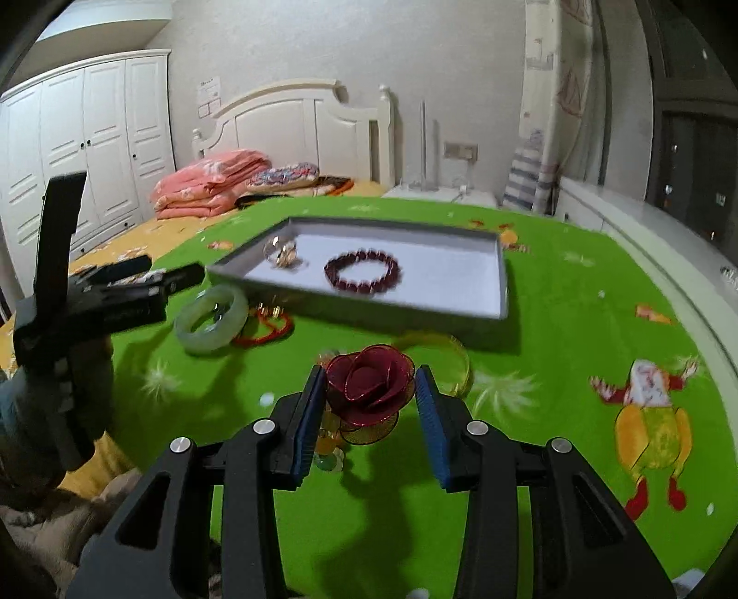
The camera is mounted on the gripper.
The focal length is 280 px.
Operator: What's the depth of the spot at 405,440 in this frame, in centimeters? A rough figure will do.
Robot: Looks like 15 centimeters.
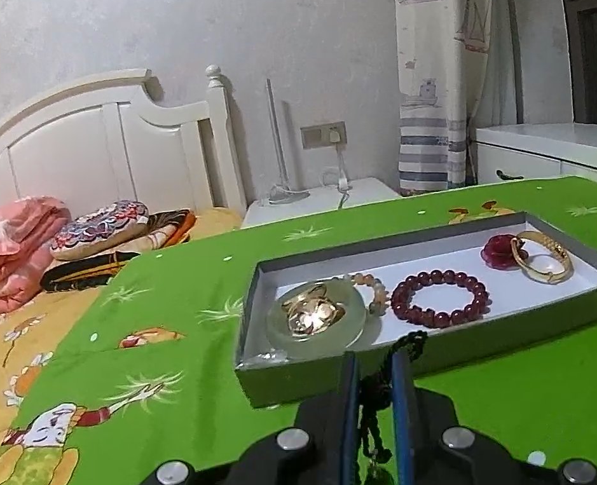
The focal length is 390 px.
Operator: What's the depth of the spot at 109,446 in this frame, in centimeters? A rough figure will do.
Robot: Looks like 22 centimeters.
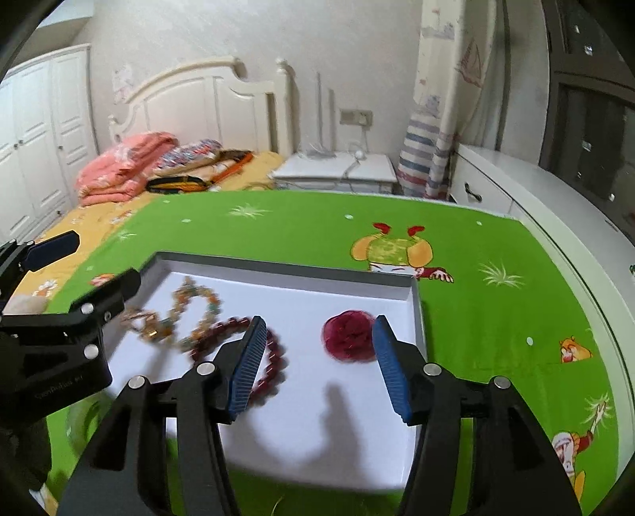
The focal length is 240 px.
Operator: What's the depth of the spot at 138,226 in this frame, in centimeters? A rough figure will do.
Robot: Looks like 38 centimeters.
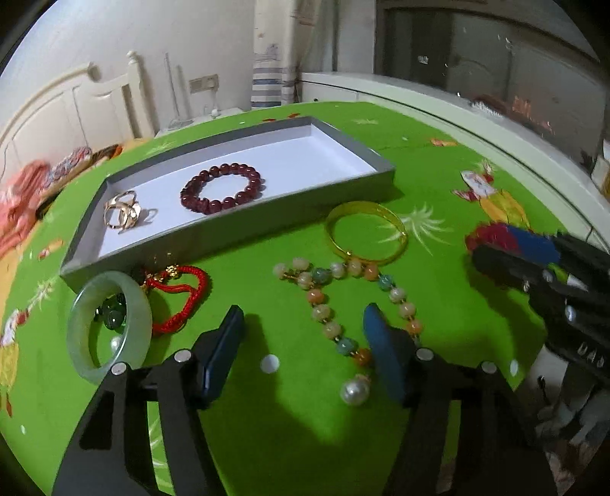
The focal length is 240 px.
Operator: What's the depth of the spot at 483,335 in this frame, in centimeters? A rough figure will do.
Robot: Looks like 11 centimeters.
